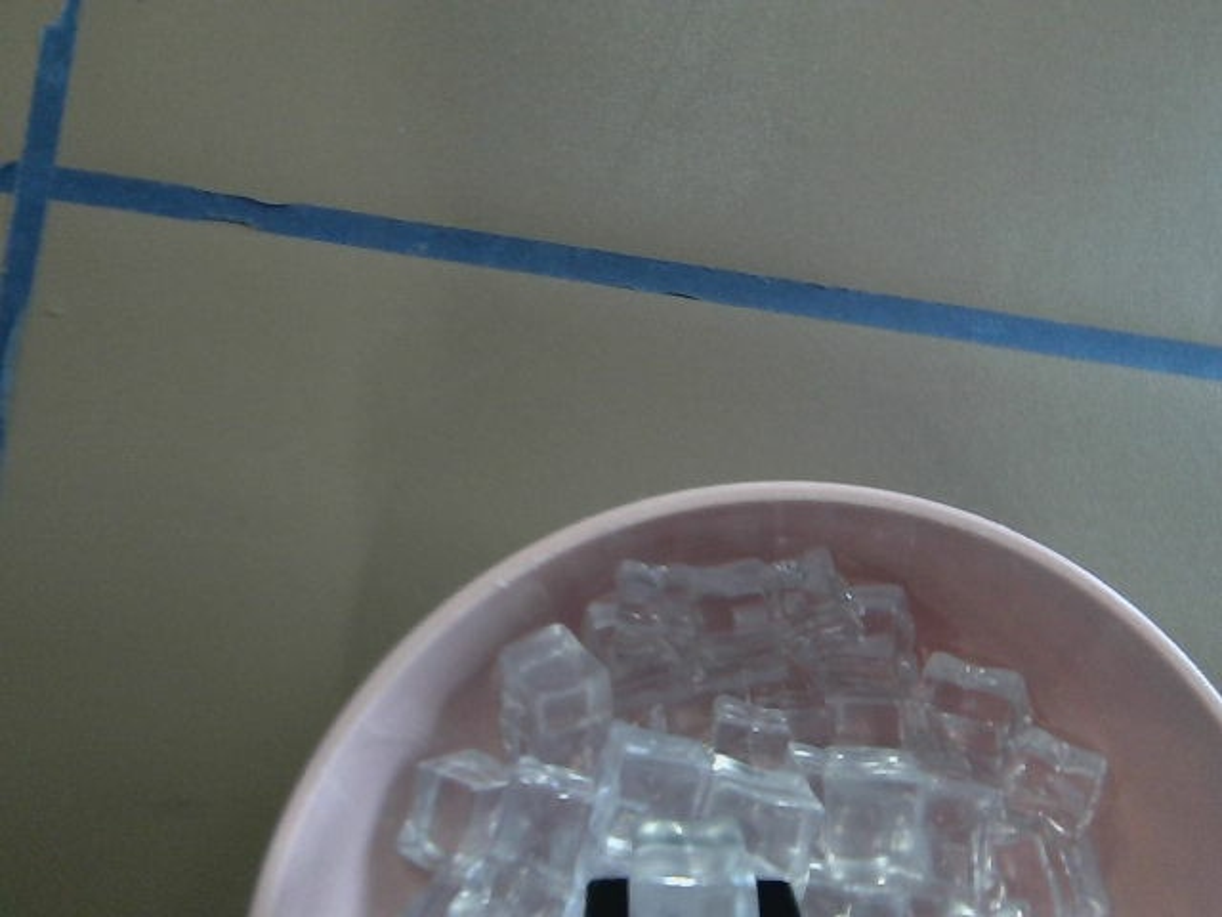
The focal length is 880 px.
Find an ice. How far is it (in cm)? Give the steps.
Location: (554, 682)
Opposite edges: (553, 625), (558, 762)
Span in the image = √((558 - 553)² + (762 - 625)²) = 137 px
Actual span ≈ 3.2 cm
Distance from the camera = focal length · actual span / span in the image = 880 · 3.2 / 137 = 20.6 cm
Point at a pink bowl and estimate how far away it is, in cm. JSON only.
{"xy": [999, 600], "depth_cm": 19.0}
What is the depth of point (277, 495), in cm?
25.7
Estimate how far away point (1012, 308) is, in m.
0.264
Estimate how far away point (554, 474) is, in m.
0.259
